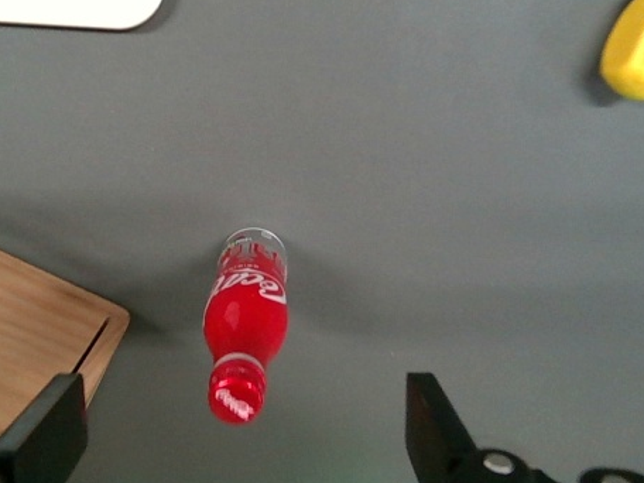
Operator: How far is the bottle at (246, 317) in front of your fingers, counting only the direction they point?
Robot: 149 mm
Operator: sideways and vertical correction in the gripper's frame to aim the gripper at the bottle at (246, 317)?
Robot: left 6 mm, down 34 mm
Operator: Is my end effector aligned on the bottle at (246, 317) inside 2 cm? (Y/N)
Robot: N
